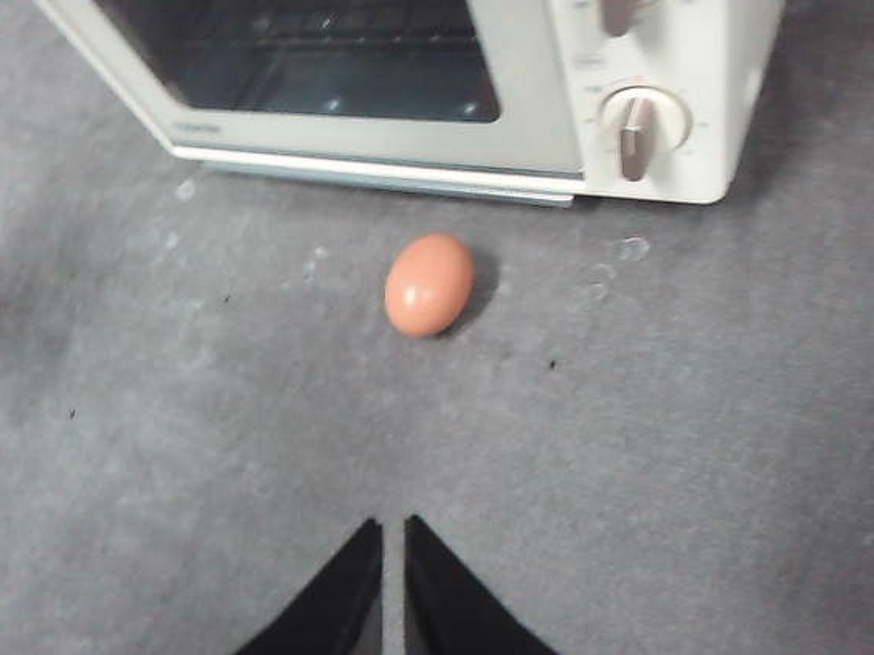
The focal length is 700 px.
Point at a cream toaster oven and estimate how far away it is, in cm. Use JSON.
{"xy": [544, 101], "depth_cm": 31.5}
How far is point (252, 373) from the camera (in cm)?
41.3
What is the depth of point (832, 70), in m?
0.369
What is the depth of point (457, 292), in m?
0.356
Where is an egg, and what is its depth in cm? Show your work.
Position in the image: (430, 278)
Edge pixels: (430, 235), (430, 334)
Apparent size = 334 - 235 = 99 px
Physical size ≈ 5.4 cm
Depth = focal length × physical size / apparent size = 700 × 5.4 / 99 = 38.2 cm
